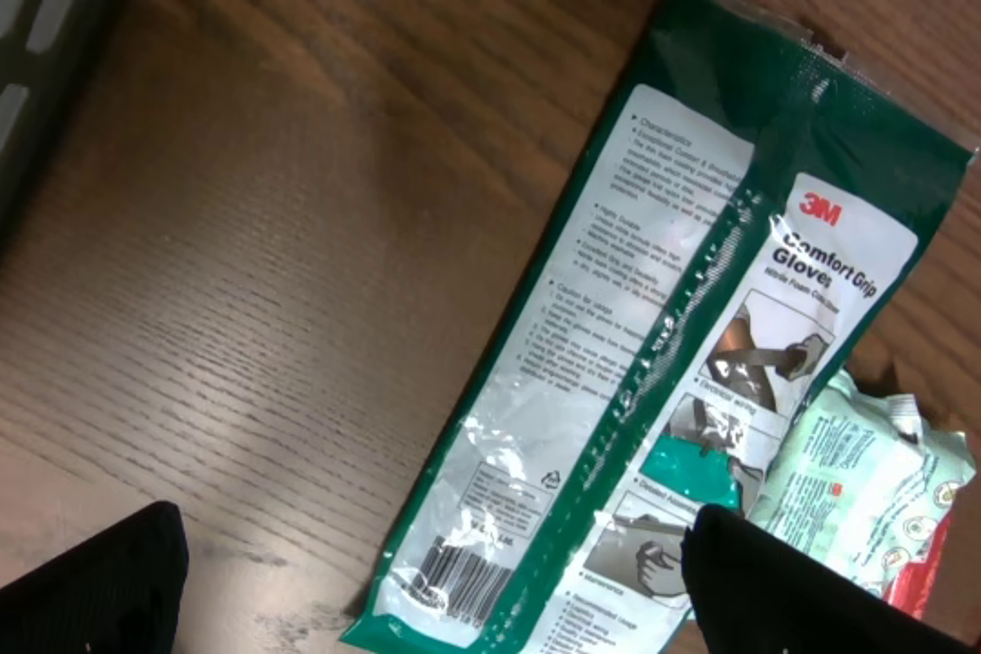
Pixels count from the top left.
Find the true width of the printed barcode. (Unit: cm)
3.5 centimetres
